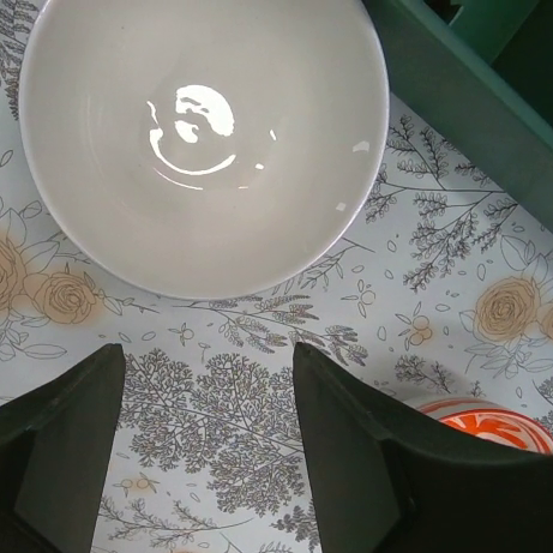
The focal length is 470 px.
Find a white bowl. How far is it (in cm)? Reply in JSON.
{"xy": [204, 134], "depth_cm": 21.0}
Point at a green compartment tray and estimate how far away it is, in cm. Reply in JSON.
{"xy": [494, 83], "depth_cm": 13.6}
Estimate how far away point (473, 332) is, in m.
0.266
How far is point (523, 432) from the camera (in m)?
0.222
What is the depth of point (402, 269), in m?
0.247
